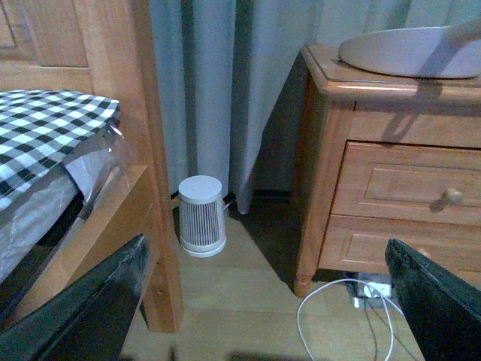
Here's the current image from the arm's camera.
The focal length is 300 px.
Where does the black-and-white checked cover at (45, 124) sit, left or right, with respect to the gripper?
The black-and-white checked cover lies to the gripper's left.
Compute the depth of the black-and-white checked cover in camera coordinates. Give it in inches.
From the lens, the black-and-white checked cover is about 10.2 in away.
